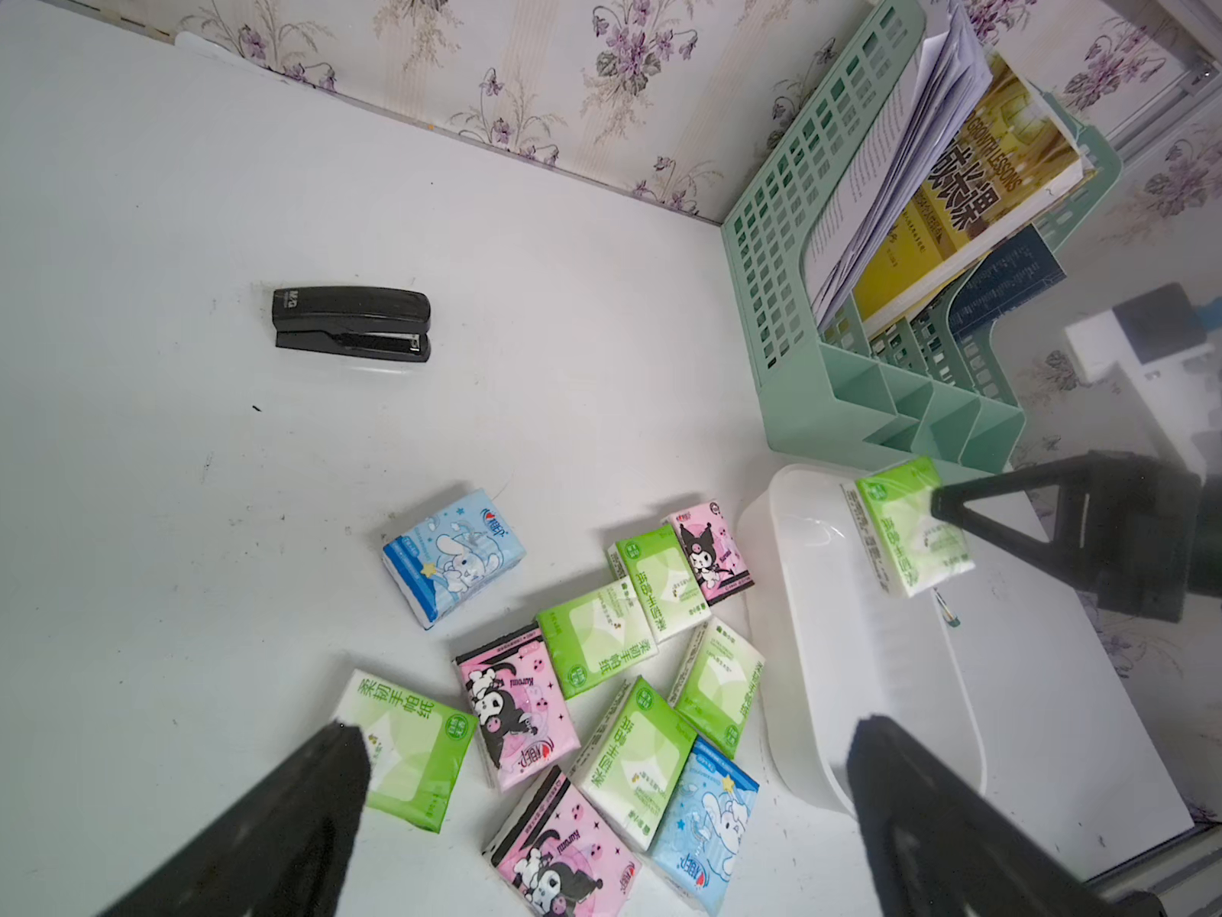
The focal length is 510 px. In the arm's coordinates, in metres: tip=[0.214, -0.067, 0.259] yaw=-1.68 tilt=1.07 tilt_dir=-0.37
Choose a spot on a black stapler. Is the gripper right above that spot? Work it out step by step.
Black stapler: pixel (369, 322)
Spot straight below the gripper: (432, 771)
Offset right in the picture ≈ -0.088 m
Offset up in the picture ≈ 0.257 m
Picture right, in the arm's axes = (cos(yaw), sin(yaw)) = (cos(-1.68), sin(-1.68)) = (-0.109, -0.994)
Picture up, in the arm's axes = (-sin(yaw), cos(yaw)) = (0.994, -0.109)
Move = offset right × picture right + offset up × picture up = -0.088 × (-0.109, -0.994) + 0.257 × (0.994, -0.109) = (0.265, 0.059) m
New position = tip + move = (0.214, -0.067) + (0.265, 0.059) = (0.479, -0.008) m
Length of the move = √(0.265² + 0.059²) = 0.271 m
Lined up (within 0.02 m)? 0.271 ≥ 0.02, so no
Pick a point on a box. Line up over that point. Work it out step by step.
Box: pixel (419, 733)
Spot straight below the gripper: (432, 771)
Offset right in the picture ≈ -0.010 m
Offset up in the picture ≈ 0.016 m
Picture right, in the arm's axes = (cos(yaw), sin(yaw)) = (cos(-1.68), sin(-1.68)) = (-0.109, -0.994)
Picture up, in the arm's axes = (-sin(yaw), cos(yaw)) = (0.994, -0.109)
Move = offset right × picture right + offset up × picture up = -0.010 × (-0.109, -0.994) + 0.016 × (0.994, -0.109) = (0.017, 0.008) m
New position = tip + move = (0.214, -0.067) + (0.017, 0.008) = (0.231, -0.059) m
Length of the move = √(0.017² + 0.008²) = 0.019 m
Lined up before moving (within 0.02 m)? 0.019 < 0.02, so yes
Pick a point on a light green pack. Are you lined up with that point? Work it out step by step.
Light green pack: pixel (715, 685)
Spot straight below the gripper: (432, 771)
Offset right in the picture ≈ 0.181 m
Offset up in the picture ≈ 0.048 m
Picture right, in the arm's axes = (cos(yaw), sin(yaw)) = (cos(-1.68), sin(-1.68)) = (-0.109, -0.994)
Picture up, in the arm's axes = (-sin(yaw), cos(yaw)) = (0.994, -0.109)
Move = offset right × picture right + offset up × picture up = 0.181 × (-0.109, -0.994) + 0.048 × (0.994, -0.109) = (0.028, -0.185) m
New position = tip + move = (0.214, -0.067) + (0.028, -0.185) = (0.242, -0.252) m
Length of the move = √(0.028² + (-0.185)²) = 0.187 m
Lined up (within 0.02 m)? 0.187 ≥ 0.02, so no
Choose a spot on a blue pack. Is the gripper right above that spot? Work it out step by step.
Blue pack: pixel (455, 552)
Spot straight below the gripper: (432, 771)
Offset right in the picture ≈ -0.004 m
Offset up in the picture ≈ 0.114 m
Picture right, in the arm's axes = (cos(yaw), sin(yaw)) = (cos(-1.68), sin(-1.68)) = (-0.109, -0.994)
Picture up, in the arm's axes = (-sin(yaw), cos(yaw)) = (0.994, -0.109)
Move = offset right × picture right + offset up × picture up = -0.004 × (-0.109, -0.994) + 0.114 × (0.994, -0.109) = (0.114, -0.008) m
New position = tip + move = (0.214, -0.067) + (0.114, -0.008) = (0.328, -0.075) m
Length of the move = √(0.114² + (-0.008)²) = 0.114 m
Lined up (within 0.02 m)? 0.114 ≥ 0.02, so no
